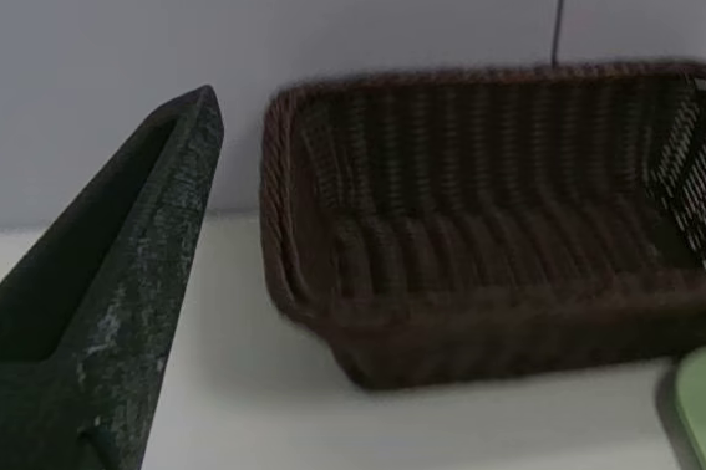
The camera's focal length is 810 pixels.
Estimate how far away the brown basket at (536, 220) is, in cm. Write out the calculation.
True size: about 18.5 cm
Opposite edges: (541, 68), (571, 367)
Size in pixels = sqrt((571 - 541)^2 + (367 - 68)^2) = 301 px
Depth = focal length * true size / size in pixels = 810 * 18.5 / 301 = 49.8 cm
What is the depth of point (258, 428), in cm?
42.0
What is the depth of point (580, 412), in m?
0.43
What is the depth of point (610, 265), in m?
0.51
